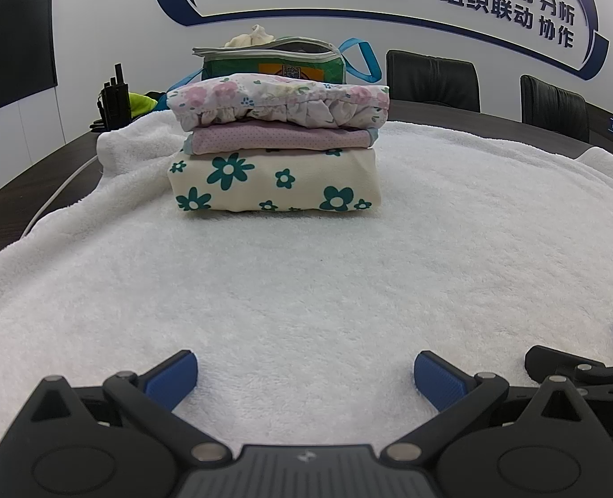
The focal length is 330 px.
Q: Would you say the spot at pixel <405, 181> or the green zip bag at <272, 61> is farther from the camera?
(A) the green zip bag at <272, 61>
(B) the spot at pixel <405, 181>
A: (A)
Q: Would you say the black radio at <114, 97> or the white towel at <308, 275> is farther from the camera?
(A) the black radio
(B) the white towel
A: (A)
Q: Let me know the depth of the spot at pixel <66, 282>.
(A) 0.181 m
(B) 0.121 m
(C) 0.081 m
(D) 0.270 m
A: (A)
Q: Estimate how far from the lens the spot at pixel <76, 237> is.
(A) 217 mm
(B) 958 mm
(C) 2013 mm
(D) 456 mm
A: (A)
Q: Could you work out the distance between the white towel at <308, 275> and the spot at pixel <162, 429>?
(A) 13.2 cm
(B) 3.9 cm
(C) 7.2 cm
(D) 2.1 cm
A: (A)
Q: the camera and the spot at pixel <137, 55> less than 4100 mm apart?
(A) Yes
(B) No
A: (A)
